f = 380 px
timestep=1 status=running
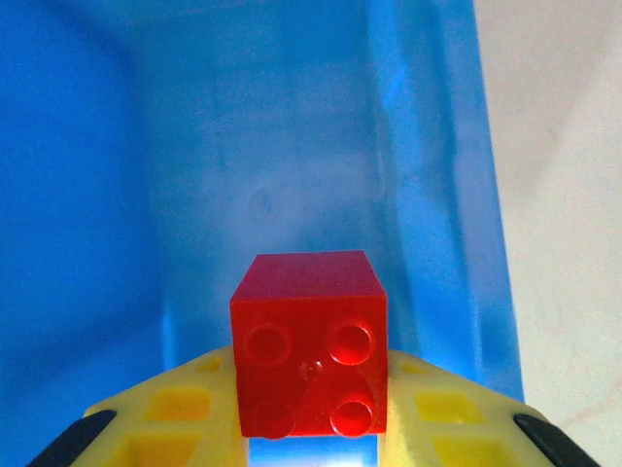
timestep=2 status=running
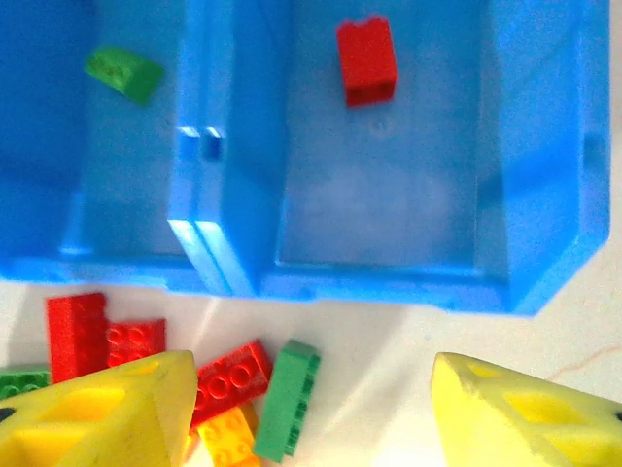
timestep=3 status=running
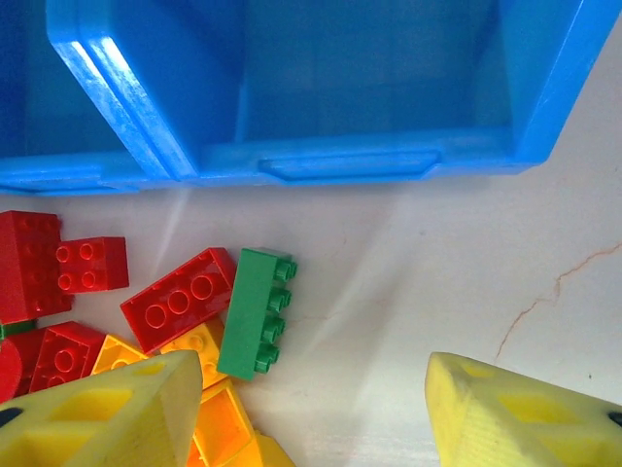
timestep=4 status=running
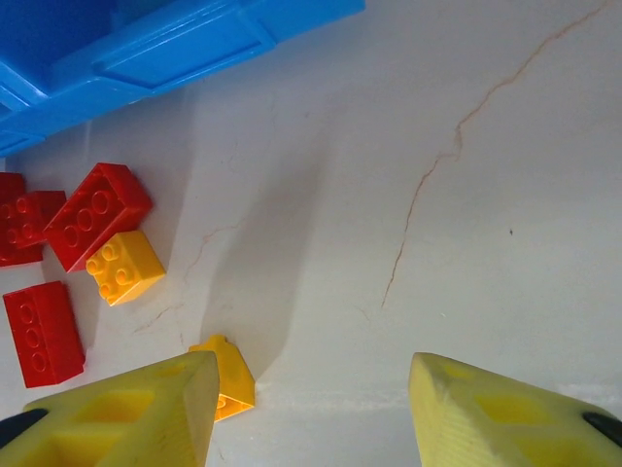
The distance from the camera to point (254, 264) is 204 mm.
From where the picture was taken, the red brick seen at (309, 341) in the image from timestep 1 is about 76 mm away.
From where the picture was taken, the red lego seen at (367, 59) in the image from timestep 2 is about 227 mm away.
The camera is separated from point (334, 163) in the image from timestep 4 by 184 mm.
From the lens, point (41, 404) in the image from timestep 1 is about 114 mm away.
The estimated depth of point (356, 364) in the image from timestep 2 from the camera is 250 mm.
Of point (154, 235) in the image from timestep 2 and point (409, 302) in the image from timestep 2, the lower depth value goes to point (409, 302) in the image from timestep 2.
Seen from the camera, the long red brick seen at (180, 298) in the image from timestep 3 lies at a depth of 205 mm.
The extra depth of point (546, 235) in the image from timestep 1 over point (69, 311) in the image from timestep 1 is 70 mm.
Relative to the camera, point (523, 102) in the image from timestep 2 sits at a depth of 184 mm.
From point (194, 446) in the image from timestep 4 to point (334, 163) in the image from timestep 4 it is 136 mm.
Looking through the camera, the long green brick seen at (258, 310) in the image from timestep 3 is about 187 mm away.
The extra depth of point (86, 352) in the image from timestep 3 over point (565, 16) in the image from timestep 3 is 115 mm.
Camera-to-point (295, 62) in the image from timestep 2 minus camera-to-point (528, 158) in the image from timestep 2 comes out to 88 mm.
